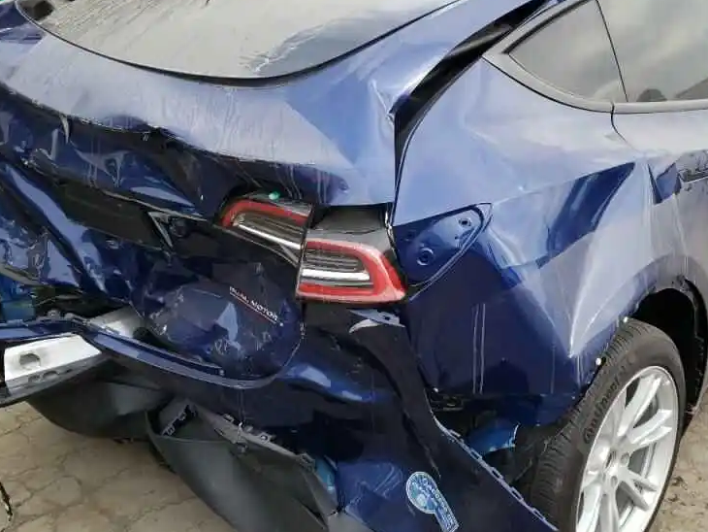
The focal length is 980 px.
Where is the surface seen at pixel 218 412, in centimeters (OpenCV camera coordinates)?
(-31, 33, 229)

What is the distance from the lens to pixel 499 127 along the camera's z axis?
217 centimetres

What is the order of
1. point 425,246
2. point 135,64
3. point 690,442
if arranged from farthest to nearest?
1. point 690,442
2. point 135,64
3. point 425,246

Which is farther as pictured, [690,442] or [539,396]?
[690,442]

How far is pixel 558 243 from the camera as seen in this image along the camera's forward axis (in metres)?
2.12

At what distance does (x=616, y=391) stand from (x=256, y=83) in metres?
1.13

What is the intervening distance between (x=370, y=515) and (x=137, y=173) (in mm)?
907

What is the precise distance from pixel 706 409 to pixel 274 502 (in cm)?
193

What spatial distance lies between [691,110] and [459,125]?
0.97 meters

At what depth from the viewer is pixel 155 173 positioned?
2.17 meters

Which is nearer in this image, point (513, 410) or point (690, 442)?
point (513, 410)

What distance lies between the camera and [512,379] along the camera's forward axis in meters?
2.08

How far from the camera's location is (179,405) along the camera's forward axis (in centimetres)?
251

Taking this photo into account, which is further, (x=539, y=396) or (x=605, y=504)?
(x=605, y=504)

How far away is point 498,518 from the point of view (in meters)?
2.16

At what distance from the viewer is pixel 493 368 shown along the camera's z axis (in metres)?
2.07

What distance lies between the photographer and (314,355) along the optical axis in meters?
2.09

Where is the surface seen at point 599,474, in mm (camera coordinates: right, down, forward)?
(634, 538, 2488)

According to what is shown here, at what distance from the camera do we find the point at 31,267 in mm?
2659

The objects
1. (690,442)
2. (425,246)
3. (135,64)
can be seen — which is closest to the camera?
(425,246)

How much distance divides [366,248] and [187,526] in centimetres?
140

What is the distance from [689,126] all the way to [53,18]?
1805 millimetres

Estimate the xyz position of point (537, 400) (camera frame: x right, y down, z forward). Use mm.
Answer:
(405, 296, 2133)
